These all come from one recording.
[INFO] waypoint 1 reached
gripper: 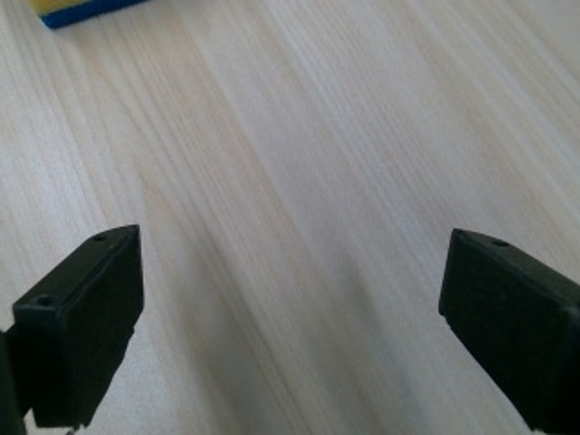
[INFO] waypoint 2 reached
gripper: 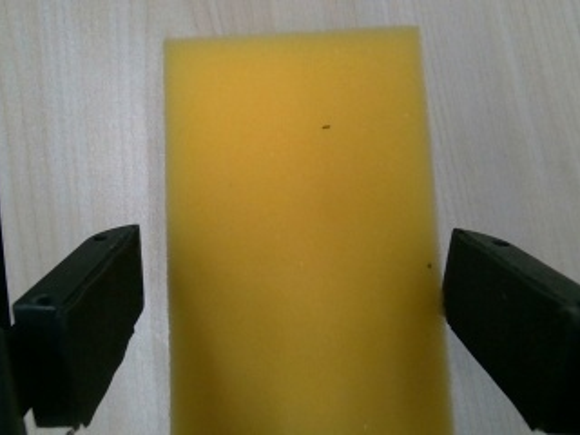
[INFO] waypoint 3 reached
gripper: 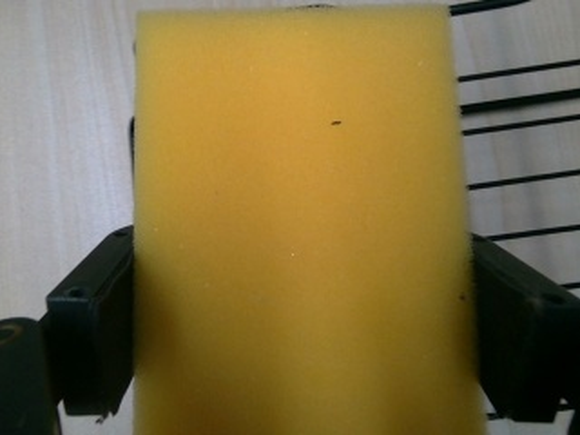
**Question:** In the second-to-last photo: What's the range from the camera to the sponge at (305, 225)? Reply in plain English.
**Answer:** Roughly 8.1 cm.

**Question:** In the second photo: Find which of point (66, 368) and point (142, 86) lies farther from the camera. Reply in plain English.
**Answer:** It's point (142, 86).

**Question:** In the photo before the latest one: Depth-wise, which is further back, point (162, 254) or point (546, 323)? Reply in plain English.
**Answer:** That would be point (162, 254).

